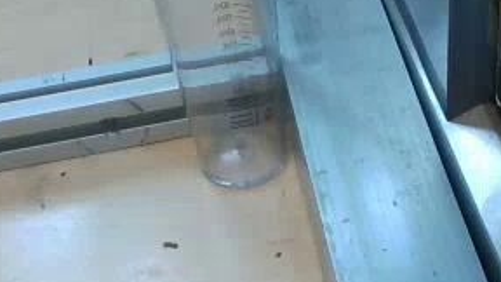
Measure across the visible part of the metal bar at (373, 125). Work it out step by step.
Real size ≈ 5.1 cm
Edges: (299, 143), (424, 113)
Apparent size = sqrt((424 - 299)^2 + (143 - 113)^2) = 129 px
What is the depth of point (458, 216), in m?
0.381
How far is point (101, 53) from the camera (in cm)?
55.9
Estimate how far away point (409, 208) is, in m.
0.387
